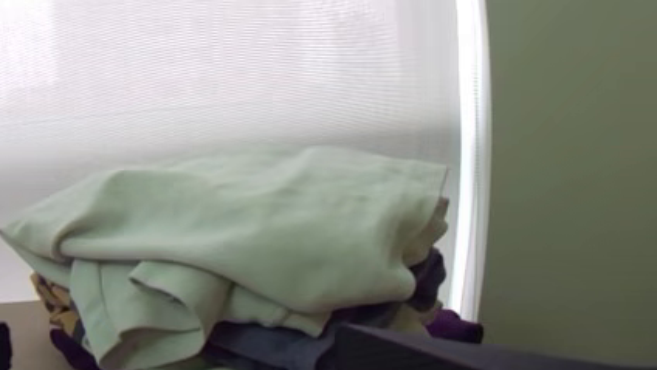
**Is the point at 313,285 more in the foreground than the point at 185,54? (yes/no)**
yes

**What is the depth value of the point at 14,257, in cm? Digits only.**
53.6

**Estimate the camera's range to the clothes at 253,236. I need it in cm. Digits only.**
27.4

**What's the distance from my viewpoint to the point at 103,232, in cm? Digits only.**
31.9

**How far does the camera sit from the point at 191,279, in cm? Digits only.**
26.8

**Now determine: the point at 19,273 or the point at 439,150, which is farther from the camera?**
point at 439,150

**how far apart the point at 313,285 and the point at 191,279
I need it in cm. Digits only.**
6.4

